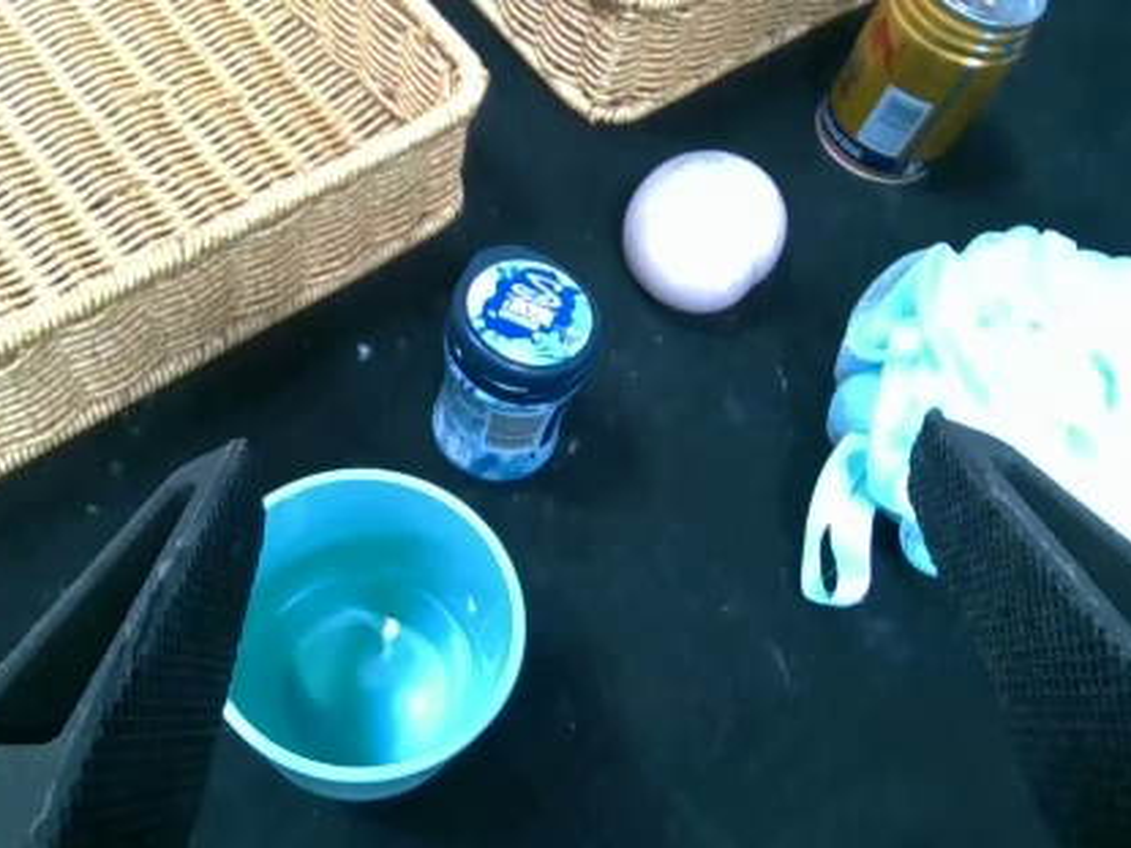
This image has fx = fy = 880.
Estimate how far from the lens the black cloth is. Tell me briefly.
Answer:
Maybe 301 mm.
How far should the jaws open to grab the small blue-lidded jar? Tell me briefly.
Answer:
44 mm wide.
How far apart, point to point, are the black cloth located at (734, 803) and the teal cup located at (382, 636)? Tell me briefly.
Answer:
Approximately 133 mm.
